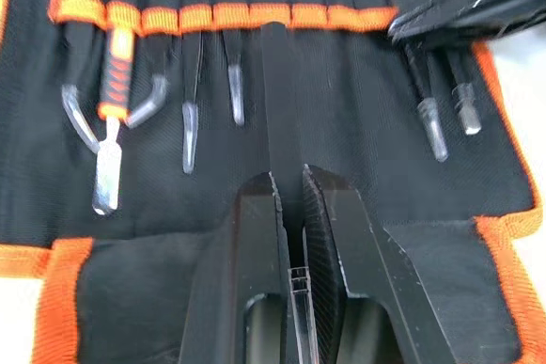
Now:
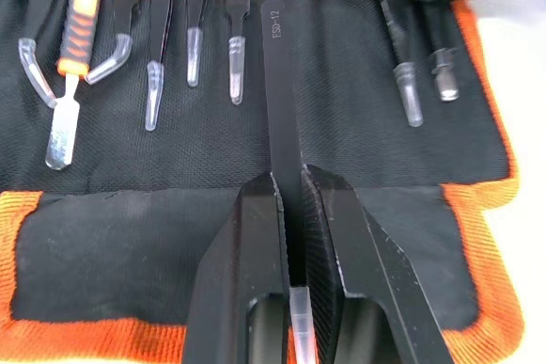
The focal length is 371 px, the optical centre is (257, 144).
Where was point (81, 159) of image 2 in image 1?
[126, 203]
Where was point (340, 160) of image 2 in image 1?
[375, 197]
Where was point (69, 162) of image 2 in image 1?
[115, 206]
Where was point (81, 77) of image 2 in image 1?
[121, 121]
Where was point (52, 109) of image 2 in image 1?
[95, 154]
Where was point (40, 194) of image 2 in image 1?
[92, 240]
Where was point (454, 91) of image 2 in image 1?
[476, 124]
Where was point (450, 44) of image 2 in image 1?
[470, 79]
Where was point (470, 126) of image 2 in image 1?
[494, 159]
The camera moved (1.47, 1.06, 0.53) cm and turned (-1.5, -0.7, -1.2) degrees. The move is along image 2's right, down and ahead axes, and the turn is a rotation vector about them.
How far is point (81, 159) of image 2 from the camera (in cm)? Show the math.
Match in image 1: (126, 203)
Lens distortion: small
Without the rotation = (126, 203) rotated by (1.5, 0.7, 1.2) degrees = (130, 190)
Disparity in x = 130 − 81 = 49 px
Pixels from centre = 130 − 257 = -127 px
Depth = (focal length × move right − pixels from centre × move ahead) ÷ disparity = (371 × 1.47 − (-127) × 0.53) ÷ 49 = (545.37 − (-67.31)) ÷ 49 = 612.68 ÷ 49 = 12.5 cm
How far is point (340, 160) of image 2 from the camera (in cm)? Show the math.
Match in image 1: (375, 197)
Lens distortion: small
Without the rotation = (375, 197) rotated by (1.5, 0.7, 1.2) degrees = (379, 190)
Disparity in x = 379 − 340 = 39 px
Pixels from centre = 379 − 257 = 122 px
Depth = (focal length × move right − pixels from centre × move ahead) ÷ disparity = (371 × 1.47 − 122 × 0.53) ÷ 39 = (545.37 − 64.66) ÷ 39 = 480.71 ÷ 39 = 12.3 cm
